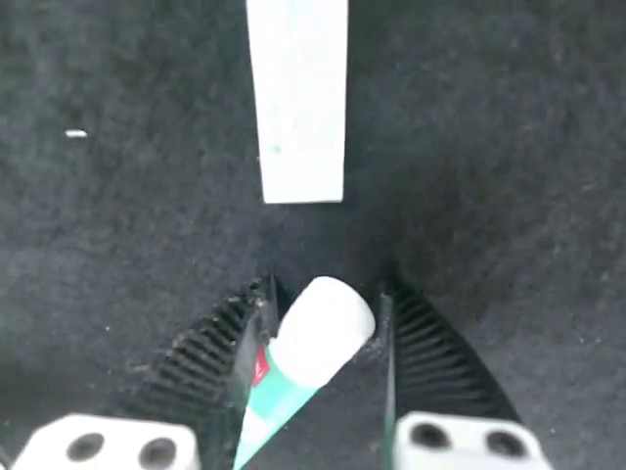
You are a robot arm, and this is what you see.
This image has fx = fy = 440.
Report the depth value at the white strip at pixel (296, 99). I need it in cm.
~9.5cm.
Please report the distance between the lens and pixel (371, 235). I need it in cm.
~11.3cm.
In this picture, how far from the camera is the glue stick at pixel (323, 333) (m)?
~0.118m.
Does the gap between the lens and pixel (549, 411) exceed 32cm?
No.
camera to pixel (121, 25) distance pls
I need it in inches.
~3.4in.
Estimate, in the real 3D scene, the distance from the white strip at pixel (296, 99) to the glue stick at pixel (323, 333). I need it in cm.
~6.1cm.
